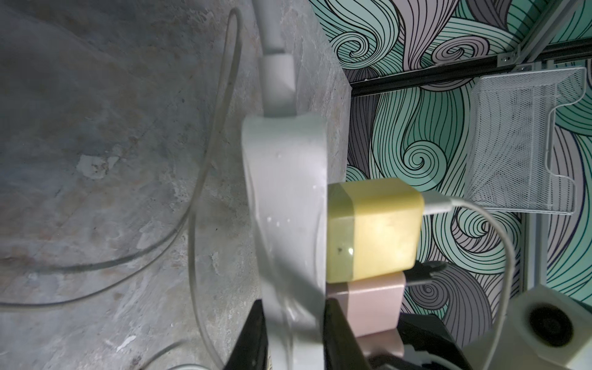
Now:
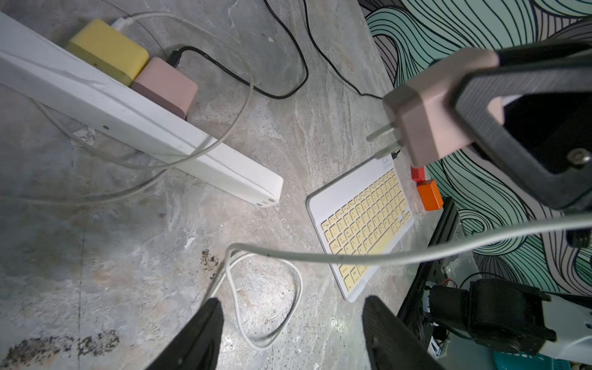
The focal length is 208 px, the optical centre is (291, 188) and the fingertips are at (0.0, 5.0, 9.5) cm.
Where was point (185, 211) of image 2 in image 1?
[146, 297]
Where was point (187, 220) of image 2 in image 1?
[142, 310]
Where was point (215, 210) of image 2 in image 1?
[176, 303]
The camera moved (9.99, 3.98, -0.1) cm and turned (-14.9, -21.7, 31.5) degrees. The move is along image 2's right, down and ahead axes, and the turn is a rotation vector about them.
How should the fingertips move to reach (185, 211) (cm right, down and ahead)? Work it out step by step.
In image 1: (146, 297)
Lens distortion: small
Corrected for the turn = (146, 297) rotated by (14.9, 21.7, -31.5) degrees = (294, 256)
Disparity in x = 294 - 185 = 109 px
Pixels from centre = 294 - 291 = 3 px
Depth = (focal length * move right - pixels from centre * move ahead) / disparity = (208 * 9.99 - 3 * (-0.1)) / 109 = (2077.92 - (-0.3)) / 109 = 2078.22 / 109 = 19.1 cm
Right of the camera: about -9.8 cm
Down from the camera: about 1.9 cm
Offset = (right, down, depth) - fingertips = (-9.8, 1.9, 19.1) - (0.0, 5.0, 9.5) = (-9.8, -3.1, 9.6) cm
Between the fingers? no
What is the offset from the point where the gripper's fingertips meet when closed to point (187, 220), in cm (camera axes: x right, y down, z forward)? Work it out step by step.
In image 1: (142, 310)
Lens distortion: small
Corrected for the turn = (142, 310) rotated by (14.9, 21.7, -31.5) degrees = (297, 265)
Disparity in x = 297 - 187 = 110 px
Pixels from centre = 297 - 291 = 6 px
Depth = (focal length * move right - pixels from centre * move ahead) / disparity = (208 * 9.99 - 6 * (-0.1)) / 110 = (2077.92 - (-0.6)) / 110 = 2078.52 / 110 = 18.9 cm
Right of the camera: about -9.5 cm
Down from the camera: about 2.7 cm
Offset = (right, down, depth) - fingertips = (-9.5, 2.7, 18.9) - (0.0, 5.0, 9.5) = (-9.5, -2.3, 9.4) cm
Between the fingers? no
